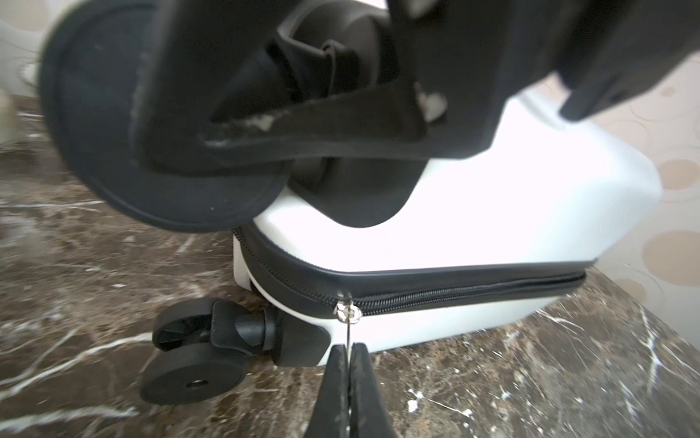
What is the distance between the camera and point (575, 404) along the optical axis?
0.272m

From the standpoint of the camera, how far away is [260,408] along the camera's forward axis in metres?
0.178

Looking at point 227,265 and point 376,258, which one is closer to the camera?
point 376,258

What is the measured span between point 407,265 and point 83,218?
1.007ft

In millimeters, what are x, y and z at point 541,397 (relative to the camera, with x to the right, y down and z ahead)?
(210, 181, 264)

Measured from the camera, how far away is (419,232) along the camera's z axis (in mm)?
111

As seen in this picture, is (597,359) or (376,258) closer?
(376,258)

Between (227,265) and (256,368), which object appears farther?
(227,265)

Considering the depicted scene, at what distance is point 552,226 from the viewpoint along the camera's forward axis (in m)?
0.140

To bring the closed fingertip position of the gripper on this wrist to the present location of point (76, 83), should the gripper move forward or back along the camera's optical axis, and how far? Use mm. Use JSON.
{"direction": "back", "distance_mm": 45}

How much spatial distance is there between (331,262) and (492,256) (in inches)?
3.64

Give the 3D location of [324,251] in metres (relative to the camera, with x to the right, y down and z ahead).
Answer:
(-0.010, 0.014, 0.108)

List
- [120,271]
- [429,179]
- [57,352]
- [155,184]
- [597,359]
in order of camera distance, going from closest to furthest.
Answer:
[155,184]
[429,179]
[57,352]
[120,271]
[597,359]

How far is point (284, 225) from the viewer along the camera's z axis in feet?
0.340

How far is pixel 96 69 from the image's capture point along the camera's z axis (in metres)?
0.051

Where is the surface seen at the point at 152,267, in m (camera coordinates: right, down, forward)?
(-0.178, 0.042, 0.225)

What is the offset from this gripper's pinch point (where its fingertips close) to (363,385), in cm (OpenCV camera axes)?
(0.5, -0.5, -2.4)

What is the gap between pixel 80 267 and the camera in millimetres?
204

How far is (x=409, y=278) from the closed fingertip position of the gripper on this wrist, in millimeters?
49

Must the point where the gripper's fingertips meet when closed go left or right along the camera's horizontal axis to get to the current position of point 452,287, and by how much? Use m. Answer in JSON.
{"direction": "right", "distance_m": 0.061}

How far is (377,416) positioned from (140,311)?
8.70 inches

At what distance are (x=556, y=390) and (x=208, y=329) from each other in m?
0.367

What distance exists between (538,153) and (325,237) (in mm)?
100

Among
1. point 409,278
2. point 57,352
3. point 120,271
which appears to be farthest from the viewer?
point 120,271

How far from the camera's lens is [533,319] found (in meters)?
0.351

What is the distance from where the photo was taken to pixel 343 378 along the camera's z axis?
0.074m

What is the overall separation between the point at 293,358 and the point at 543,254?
0.173m
